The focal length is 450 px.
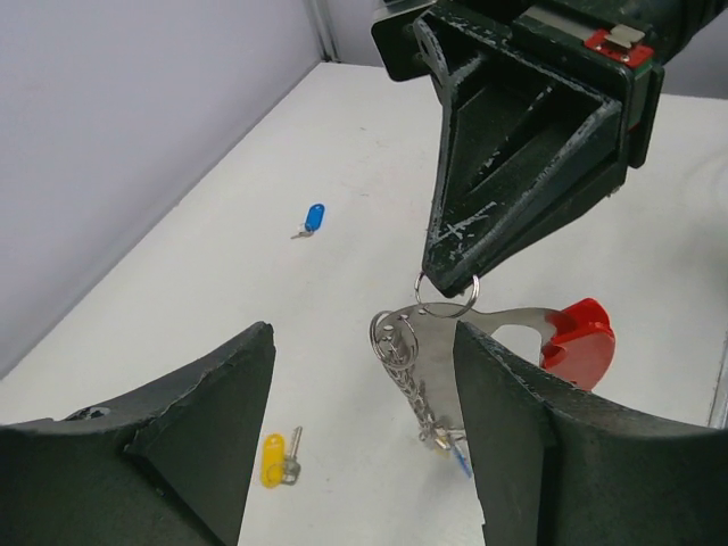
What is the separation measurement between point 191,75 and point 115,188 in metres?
0.209

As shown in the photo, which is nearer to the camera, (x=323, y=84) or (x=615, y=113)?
(x=615, y=113)

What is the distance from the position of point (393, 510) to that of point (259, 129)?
636 millimetres

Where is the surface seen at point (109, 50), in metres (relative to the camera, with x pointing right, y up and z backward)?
(-0.333, 0.297, -0.576)

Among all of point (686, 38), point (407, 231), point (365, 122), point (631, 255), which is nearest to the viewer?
point (686, 38)

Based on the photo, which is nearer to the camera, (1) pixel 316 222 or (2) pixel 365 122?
(1) pixel 316 222

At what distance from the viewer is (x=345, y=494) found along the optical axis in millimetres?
383

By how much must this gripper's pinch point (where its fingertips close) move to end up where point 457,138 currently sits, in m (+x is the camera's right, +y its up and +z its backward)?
(0.037, 0.073, -0.026)

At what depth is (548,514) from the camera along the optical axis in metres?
0.073

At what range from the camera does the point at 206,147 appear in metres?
0.738

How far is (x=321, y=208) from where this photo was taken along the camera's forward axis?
1.969 feet

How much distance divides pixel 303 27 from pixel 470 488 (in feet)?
2.692

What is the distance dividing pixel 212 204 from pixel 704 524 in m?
0.696

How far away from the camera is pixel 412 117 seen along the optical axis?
2.227 ft

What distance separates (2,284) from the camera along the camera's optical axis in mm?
555

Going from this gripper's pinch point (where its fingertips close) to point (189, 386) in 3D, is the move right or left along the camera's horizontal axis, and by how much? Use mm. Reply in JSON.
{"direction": "left", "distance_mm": 35}

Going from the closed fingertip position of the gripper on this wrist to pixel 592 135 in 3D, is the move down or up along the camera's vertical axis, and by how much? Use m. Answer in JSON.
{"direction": "up", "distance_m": 0.063}

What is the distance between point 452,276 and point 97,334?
22.21 inches

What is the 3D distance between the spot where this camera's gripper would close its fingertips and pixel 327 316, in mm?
353

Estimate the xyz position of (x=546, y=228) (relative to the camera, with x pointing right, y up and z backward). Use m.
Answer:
(0.068, 0.018, -0.166)

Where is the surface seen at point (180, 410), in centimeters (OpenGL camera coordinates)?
(-3.2, -2.3, -7.8)

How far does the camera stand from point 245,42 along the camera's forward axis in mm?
740

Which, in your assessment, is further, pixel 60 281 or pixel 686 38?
pixel 60 281

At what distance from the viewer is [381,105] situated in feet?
2.361

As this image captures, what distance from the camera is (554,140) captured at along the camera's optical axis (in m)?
0.156

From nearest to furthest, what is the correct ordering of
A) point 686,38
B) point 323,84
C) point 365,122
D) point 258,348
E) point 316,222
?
point 258,348
point 686,38
point 316,222
point 365,122
point 323,84

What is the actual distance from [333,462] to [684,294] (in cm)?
36.2
